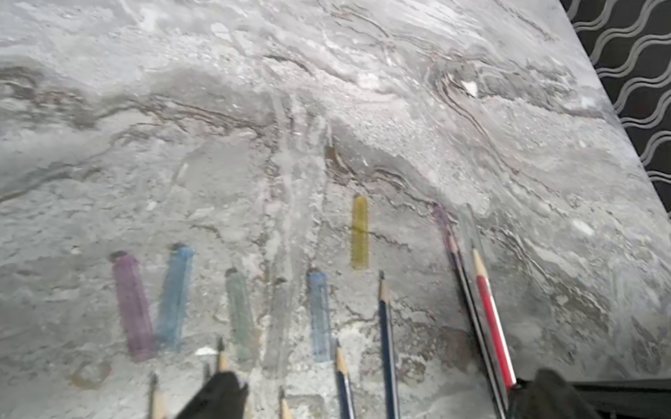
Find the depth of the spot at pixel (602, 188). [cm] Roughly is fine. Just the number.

49

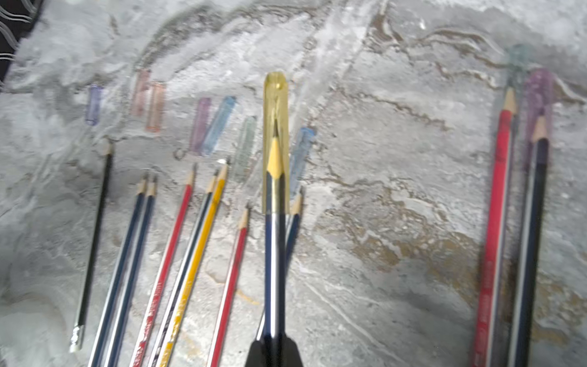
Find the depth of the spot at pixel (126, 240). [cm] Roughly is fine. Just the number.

23

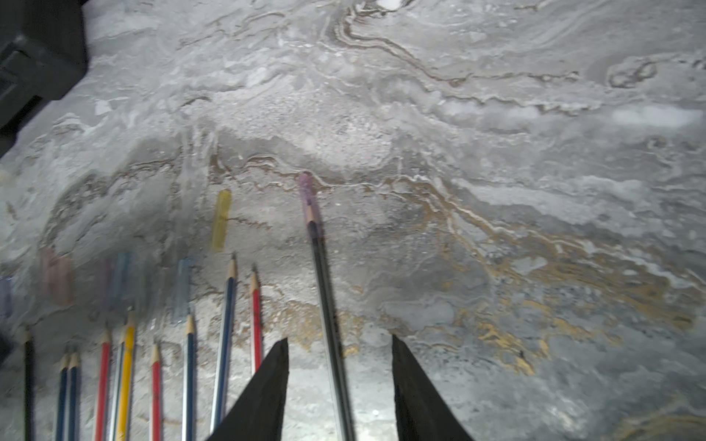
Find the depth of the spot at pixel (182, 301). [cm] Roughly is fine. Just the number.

20

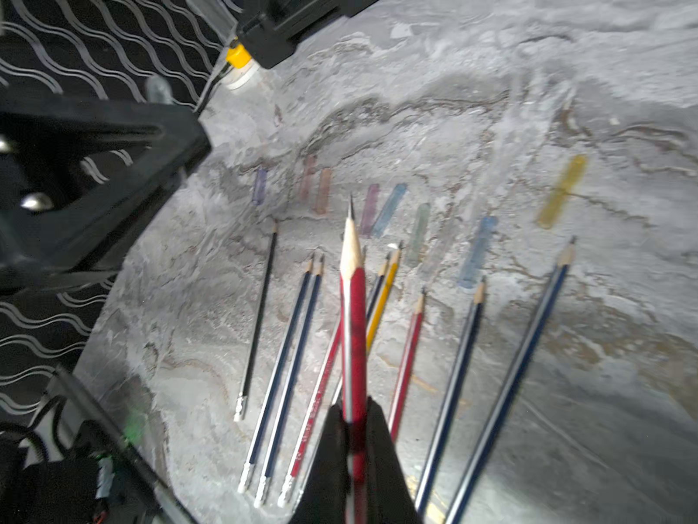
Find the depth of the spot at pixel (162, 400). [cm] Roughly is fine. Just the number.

34

